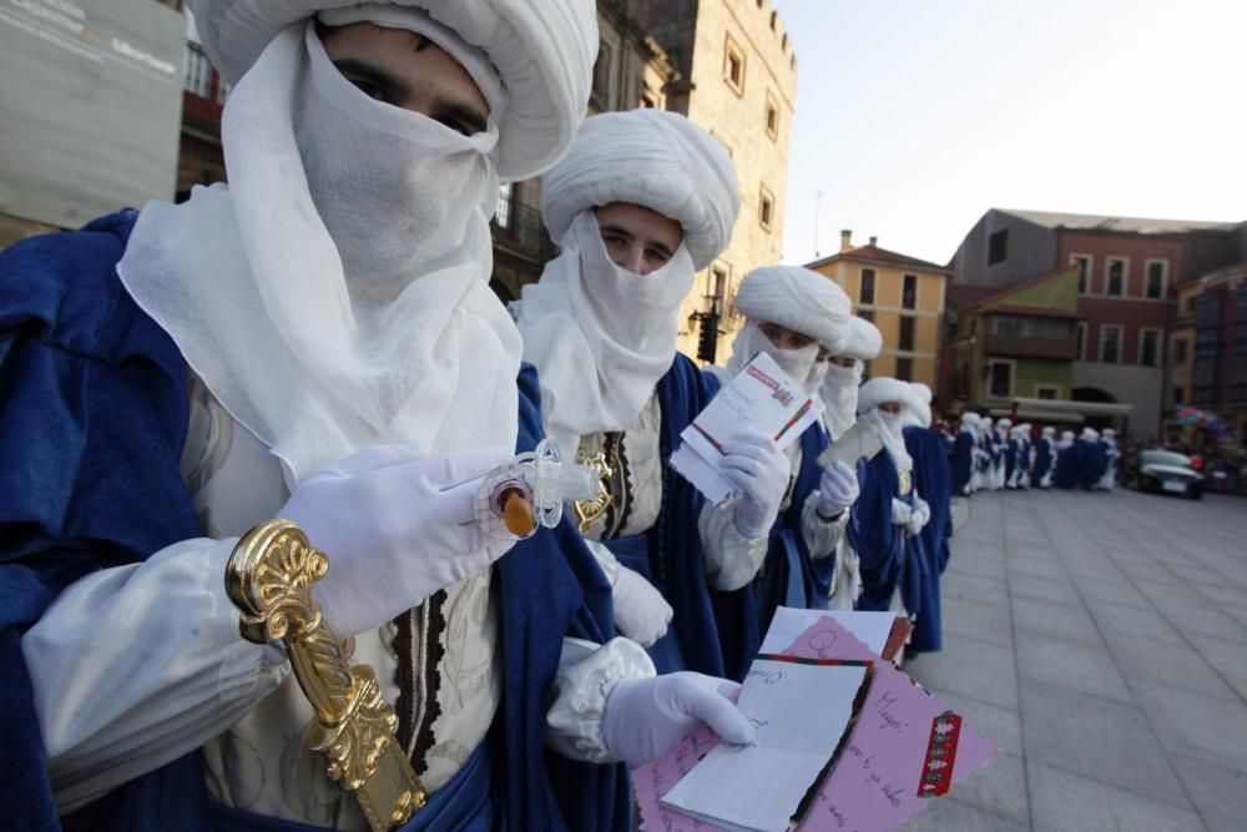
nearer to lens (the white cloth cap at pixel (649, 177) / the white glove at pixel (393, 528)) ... The white glove
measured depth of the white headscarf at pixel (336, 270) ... 67.8cm
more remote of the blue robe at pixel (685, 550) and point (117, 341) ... The blue robe at pixel (685, 550)
